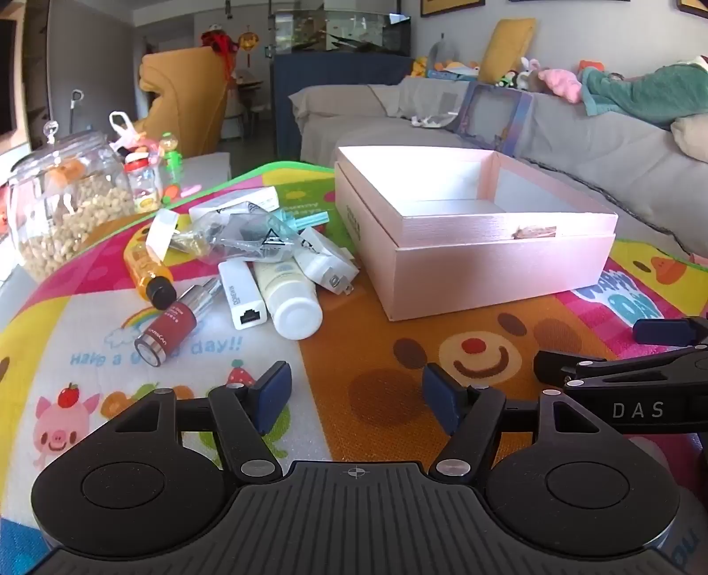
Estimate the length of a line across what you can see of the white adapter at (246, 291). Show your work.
Real size ≈ 2.1 cm
Edges: (226, 297), (258, 288)
Apparent size = sqrt((258 - 226)^2 + (297 - 288)^2) = 33 px
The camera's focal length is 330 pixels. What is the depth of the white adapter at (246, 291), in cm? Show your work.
Distance from the camera = focal length * real size / apparent size = 330 * 2.1 / 33 = 21.0 cm
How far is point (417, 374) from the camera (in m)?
0.171
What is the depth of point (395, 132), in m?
1.224
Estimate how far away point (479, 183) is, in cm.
37.7
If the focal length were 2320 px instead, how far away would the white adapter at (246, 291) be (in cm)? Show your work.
Distance from the camera = focal length * real size / apparent size = 2320 * 2.1 / 33 = 147.6 cm
